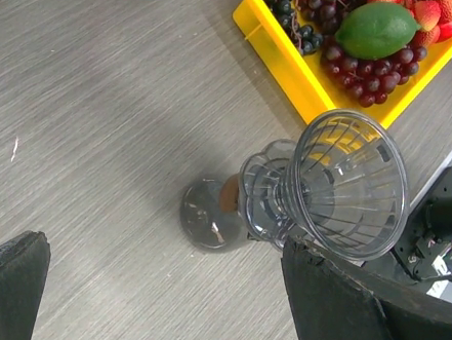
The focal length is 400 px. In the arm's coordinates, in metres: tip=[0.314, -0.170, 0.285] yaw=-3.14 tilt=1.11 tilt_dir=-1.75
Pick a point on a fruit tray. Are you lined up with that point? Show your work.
Fruit tray: at (314, 95)
Going straight down, the gripper lands at: (69, 262)
Offset right in the picture ≈ 0.266 m
Offset up in the picture ≈ 0.196 m
Picture right, in the arm's axes = (cos(yaw), sin(yaw)) = (cos(-3.14), sin(-3.14)) = (-1.000, -0.002)
Picture up, in the arm's axes = (-sin(yaw), cos(yaw)) = (0.002, -1.000)
Move = offset right × picture right + offset up × picture up = 0.266 × (-1.000, -0.002) + 0.196 × (0.002, -1.000) = (-0.266, -0.197) m
Goal = tip + move = (0.314, -0.170) + (-0.266, -0.197) = (0.048, -0.367) m
Length of the move = √((-0.266)² + (-0.197)²) = 0.331 m
Lined up (within 0.02 m)? 0.331 ≥ 0.02, so no
